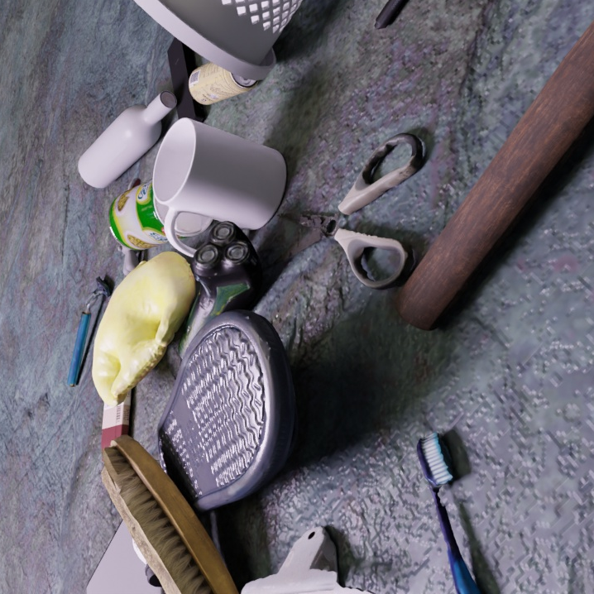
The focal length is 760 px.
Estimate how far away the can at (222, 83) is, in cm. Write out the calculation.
Opposite edges: (196, 101), (256, 81)
True size across the view ~ 6.2 cm
Size in the image = sqrt((256 - 196)**2 + (101 - 81)**2) = 63 px
Distance from the camera = focal length * true size / size in the image = 760 * 6.2 / 63 = 74.8 cm
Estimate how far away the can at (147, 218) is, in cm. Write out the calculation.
Opposite edges: (118, 243), (210, 218)
True size across the view ~ 9.7 cm
Size in the image = sqrt((210 - 118)**2 + (243 - 218)**2) = 95 px
Distance from the camera = focal length * true size / size in the image = 760 * 9.7 / 95 = 77.6 cm
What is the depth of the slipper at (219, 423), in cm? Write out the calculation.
Opposite edges: (265, 318), (197, 510)
True size across the view ~ 15.3 cm
Size in the image = sqrt((265 - 197)**2 + (510 - 318)**2) = 204 px
Distance from the camera = focal length * true size / size in the image = 760 * 15.3 / 204 = 57.0 cm
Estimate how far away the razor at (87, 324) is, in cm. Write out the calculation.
Opposite edges: (106, 276), (67, 384)
True size across the view ~ 14.4 cm
Size in the image = sqrt((106 - 67)**2 + (384 - 276)**2) = 115 px
Distance from the camera = focal length * true size / size in the image = 760 * 14.4 / 115 = 95.2 cm
